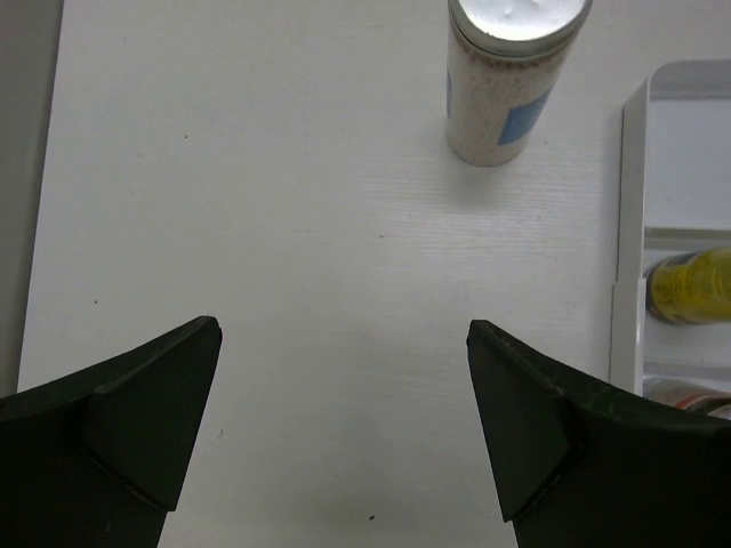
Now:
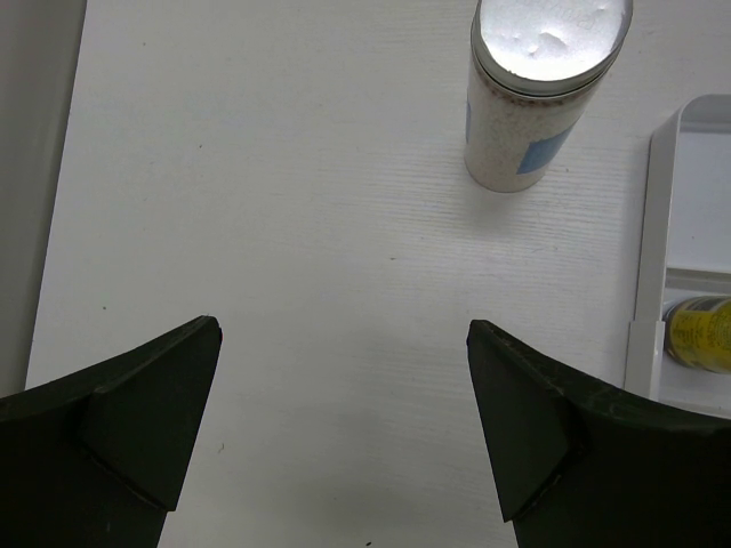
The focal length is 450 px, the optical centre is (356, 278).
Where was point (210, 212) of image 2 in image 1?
[199, 201]
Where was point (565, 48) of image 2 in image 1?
[539, 8]
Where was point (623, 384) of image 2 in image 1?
[610, 349]
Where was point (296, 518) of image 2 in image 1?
[298, 498]
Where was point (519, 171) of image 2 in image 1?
[500, 142]
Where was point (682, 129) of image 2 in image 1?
[652, 98]
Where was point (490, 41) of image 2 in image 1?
[467, 5]
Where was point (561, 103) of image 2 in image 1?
[537, 64]
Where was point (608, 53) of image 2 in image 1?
[579, 10]
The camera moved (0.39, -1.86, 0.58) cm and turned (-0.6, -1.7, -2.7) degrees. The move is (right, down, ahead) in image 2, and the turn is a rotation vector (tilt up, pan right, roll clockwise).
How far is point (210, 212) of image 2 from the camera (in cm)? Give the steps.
Match in image 1: (199, 201)
Lens distortion: small
Corrected for the turn = (199, 201) rotated by (0.6, 1.7, 2.7) degrees = (217, 190)
Disparity in y = 190 - 212 = -22 px
Pixels from centre = 190 - 278 = -88 px
Depth = (focal length × move down - pixels from centre × move ahead) / disparity = (450 × (-1.86) - (-88) × 0.58) / (-22) = (-837 - (-51.04)) / (-22) = -785.96 / (-22) = 35.7 cm
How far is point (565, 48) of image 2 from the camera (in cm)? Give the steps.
Match in image 1: (539, 8)
Lens distortion: small
Corrected for the turn = (539, 8) rotated by (0.6, 1.7, 2.7) degrees = (569, 7)
Disparity in y = 7 - 48 = -41 px
Pixels from centre = 7 - 278 = -271 px
Depth = (focal length × move down - pixels from centre × move ahead) / disparity = (450 × (-1.86) - (-271) × 0.58) / (-41) = (-837 - (-157.18)) / (-41) = -679.82 / (-41) = 16.6 cm
